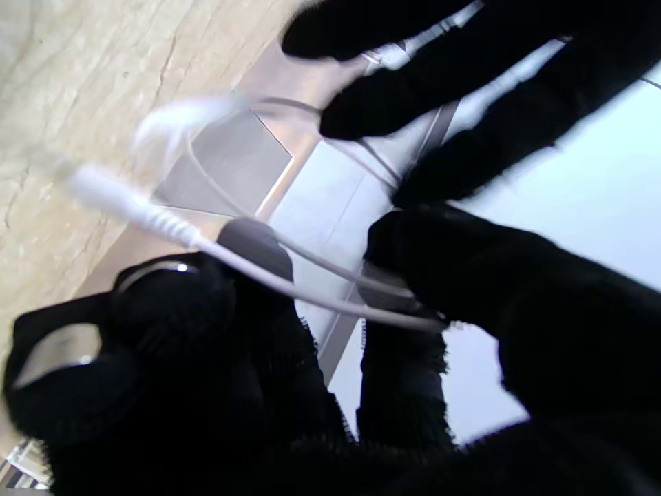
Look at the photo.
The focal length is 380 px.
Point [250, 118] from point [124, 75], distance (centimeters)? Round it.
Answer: 28 cm
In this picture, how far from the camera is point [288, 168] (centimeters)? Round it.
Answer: 53 cm
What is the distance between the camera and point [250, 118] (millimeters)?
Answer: 528 mm
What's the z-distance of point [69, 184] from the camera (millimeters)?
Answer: 267 mm
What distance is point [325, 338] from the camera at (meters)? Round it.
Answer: 0.48 m
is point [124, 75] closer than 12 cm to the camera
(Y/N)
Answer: N
